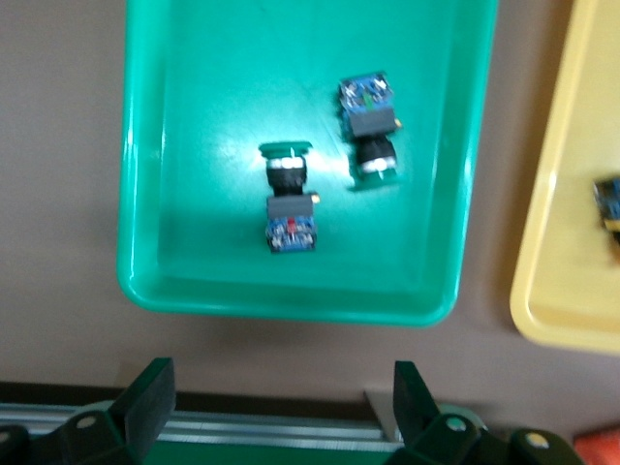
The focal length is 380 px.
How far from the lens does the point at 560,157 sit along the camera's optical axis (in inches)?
11.97

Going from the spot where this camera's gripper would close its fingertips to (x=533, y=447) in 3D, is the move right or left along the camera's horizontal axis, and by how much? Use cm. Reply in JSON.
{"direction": "right", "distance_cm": 6.7}

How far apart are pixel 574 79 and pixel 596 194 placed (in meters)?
0.10

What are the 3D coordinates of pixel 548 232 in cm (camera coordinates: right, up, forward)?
(19.8, 0.1, 31.1)

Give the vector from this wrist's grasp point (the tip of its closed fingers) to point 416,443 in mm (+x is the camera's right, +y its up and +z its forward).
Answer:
(38, 6, -68)

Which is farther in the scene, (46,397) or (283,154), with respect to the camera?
(46,397)

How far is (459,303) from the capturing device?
315mm

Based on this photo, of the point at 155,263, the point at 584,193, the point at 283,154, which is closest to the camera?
the point at 283,154

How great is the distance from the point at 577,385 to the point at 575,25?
297mm

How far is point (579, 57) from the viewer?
26.8cm

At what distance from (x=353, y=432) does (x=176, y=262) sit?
0.18m

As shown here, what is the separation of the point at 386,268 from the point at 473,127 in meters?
0.13

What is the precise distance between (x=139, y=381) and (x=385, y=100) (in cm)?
22.7

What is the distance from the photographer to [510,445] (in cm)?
10.0

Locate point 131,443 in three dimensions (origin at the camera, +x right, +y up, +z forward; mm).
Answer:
(-55, -64, 114)

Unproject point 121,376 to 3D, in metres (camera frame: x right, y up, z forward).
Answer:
(-0.153, -0.114, 0.299)

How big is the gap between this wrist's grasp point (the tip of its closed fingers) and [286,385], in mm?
161

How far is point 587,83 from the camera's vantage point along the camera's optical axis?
299mm

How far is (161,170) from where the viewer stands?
28.2 cm

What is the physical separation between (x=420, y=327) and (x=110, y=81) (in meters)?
0.31

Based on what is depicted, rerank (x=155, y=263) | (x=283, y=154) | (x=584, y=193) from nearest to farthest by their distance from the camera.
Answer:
(x=283, y=154)
(x=155, y=263)
(x=584, y=193)

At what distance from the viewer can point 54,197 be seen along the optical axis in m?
0.28

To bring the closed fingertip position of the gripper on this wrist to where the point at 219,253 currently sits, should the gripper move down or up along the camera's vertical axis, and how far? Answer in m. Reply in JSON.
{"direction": "up", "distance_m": 0.045}

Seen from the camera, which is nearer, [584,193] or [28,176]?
[28,176]

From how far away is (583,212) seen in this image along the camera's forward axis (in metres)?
0.31

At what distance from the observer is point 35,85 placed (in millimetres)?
269
